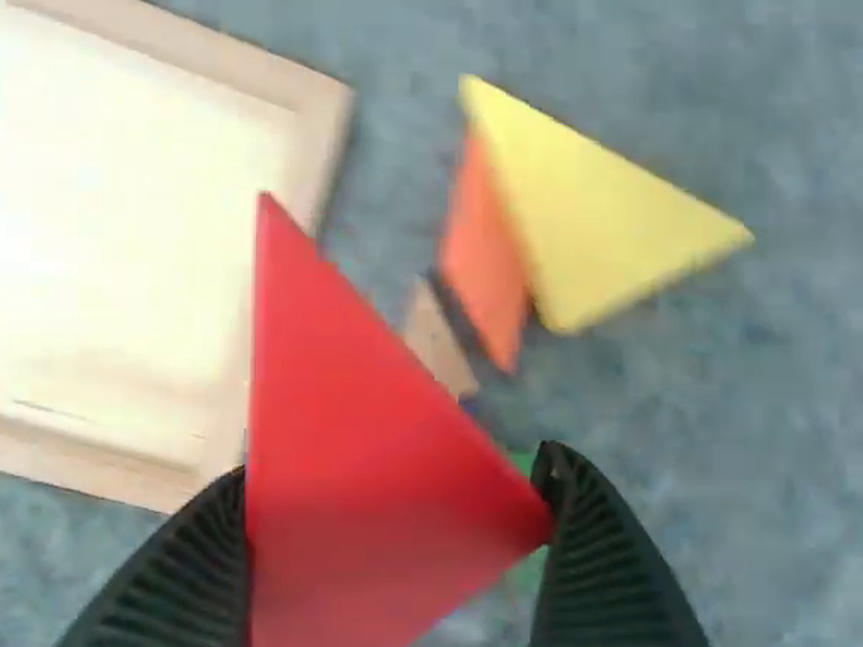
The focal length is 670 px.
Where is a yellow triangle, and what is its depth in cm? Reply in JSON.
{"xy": [606, 231], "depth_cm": 18.2}
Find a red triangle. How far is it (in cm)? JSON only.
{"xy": [389, 512], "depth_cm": 10.9}
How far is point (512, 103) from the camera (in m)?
0.17
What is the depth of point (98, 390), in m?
0.18
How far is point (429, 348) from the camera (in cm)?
18.6
